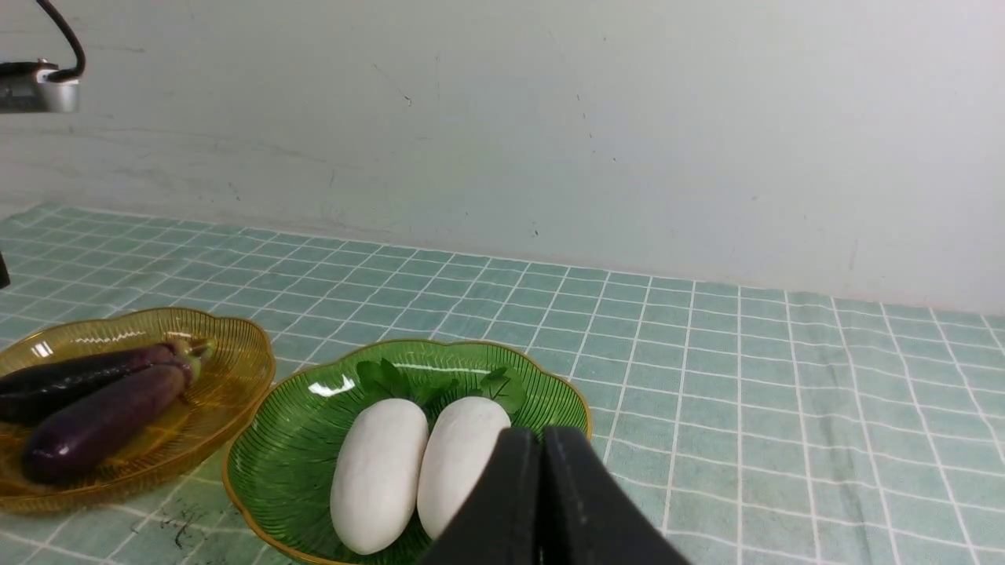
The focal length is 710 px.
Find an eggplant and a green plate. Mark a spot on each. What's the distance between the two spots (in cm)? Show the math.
Eggplant: at (89, 430), depth ≈ 50.3 cm
Green plate: at (284, 450), depth ≈ 52.2 cm
Offset in the image plane ≈ 13.2 cm
Depth offset = 52.2 − 50.3 = 1.9 cm
Straight-line distance = √(offset in the image plane² + depth offset²) = √(13.2² + 1.9²) = 13.3 cm
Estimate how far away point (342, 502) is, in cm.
43.6
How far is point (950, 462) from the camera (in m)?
0.532
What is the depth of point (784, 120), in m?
0.707
